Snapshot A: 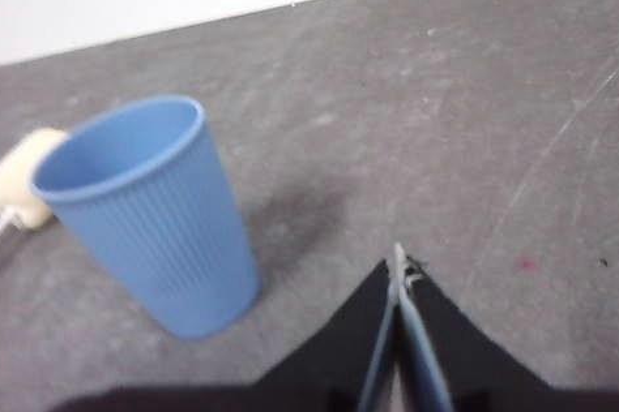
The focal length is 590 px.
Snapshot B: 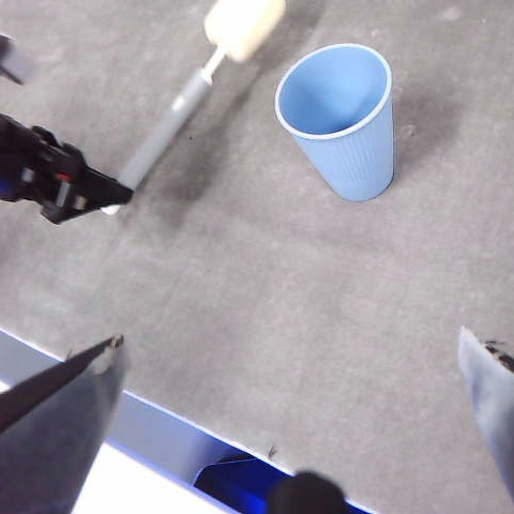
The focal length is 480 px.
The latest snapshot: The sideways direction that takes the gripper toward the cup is right.
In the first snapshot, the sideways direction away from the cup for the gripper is right.
